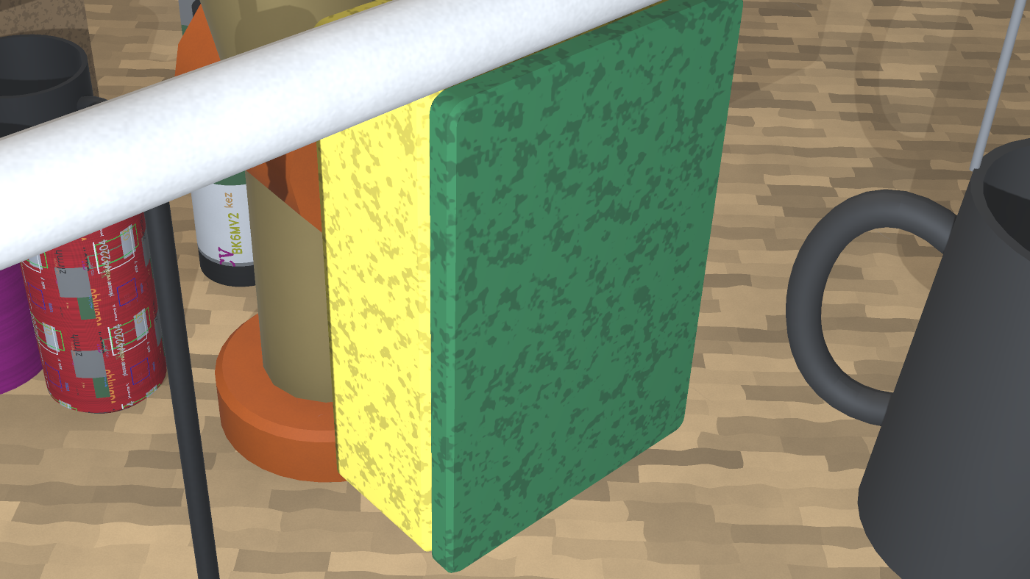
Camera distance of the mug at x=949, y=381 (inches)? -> The camera is 13.5in from the mug at x=949, y=381.
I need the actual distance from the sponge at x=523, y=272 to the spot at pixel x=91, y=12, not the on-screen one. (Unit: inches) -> I get 37.7in.
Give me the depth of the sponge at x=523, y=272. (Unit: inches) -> I'd say 9.0in.
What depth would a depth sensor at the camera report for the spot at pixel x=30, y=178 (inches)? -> That's 5.8in.
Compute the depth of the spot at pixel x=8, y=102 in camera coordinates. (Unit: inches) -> It's 31.3in away.
